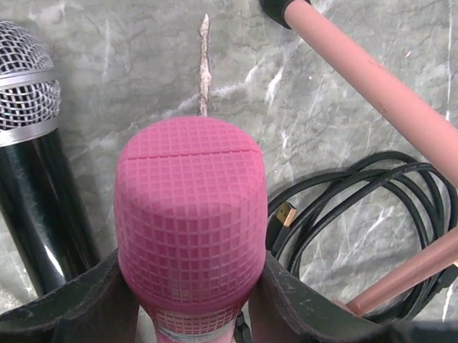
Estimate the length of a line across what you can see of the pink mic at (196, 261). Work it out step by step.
True size ≈ 4.0 cm
Edges: (119, 261), (263, 261)
Size in the image = 263 − 119 = 144 px
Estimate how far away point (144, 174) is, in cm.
8.6
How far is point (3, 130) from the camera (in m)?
0.144
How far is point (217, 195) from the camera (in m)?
0.083
